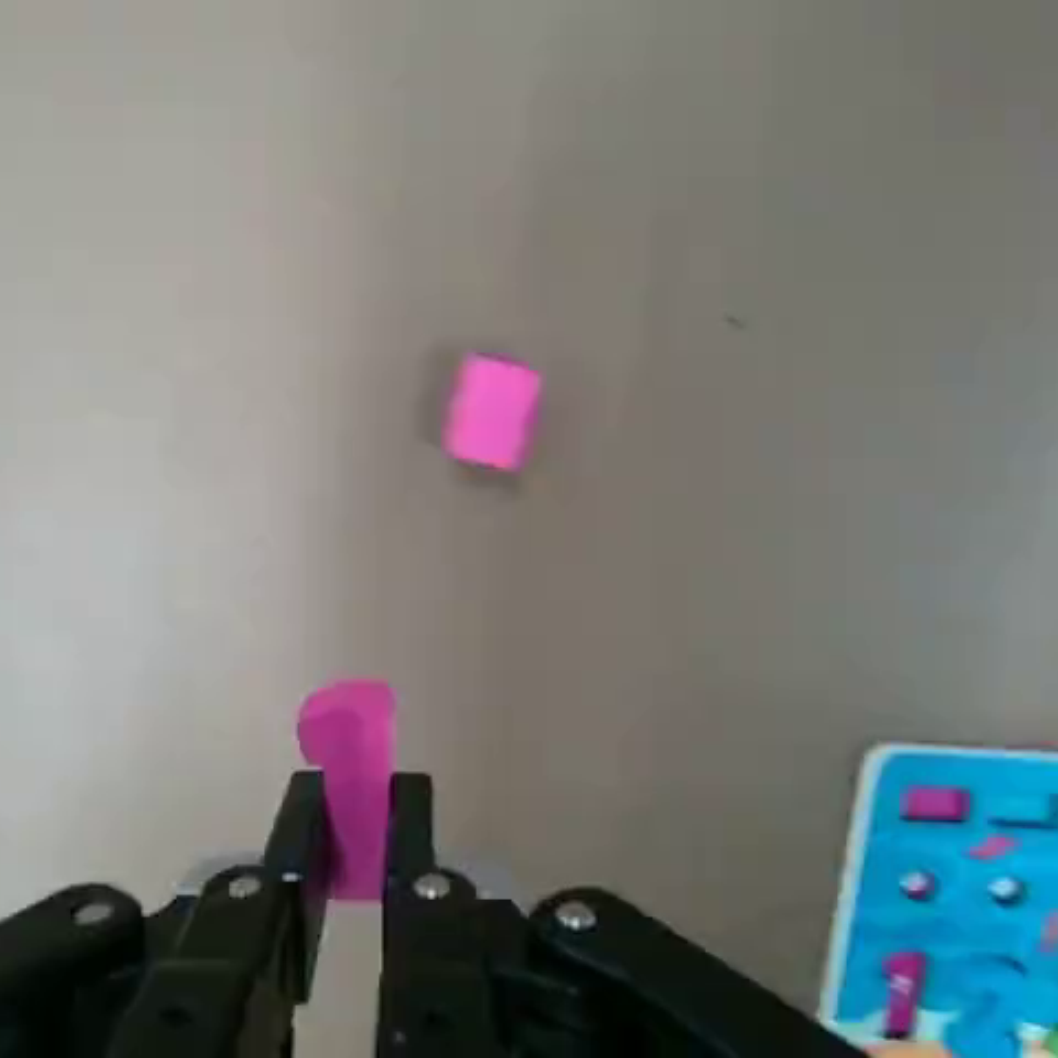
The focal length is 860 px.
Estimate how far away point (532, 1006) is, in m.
0.100
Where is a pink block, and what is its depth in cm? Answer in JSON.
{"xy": [497, 391], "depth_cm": 26.9}
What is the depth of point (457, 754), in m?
0.306
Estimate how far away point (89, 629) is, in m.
0.299
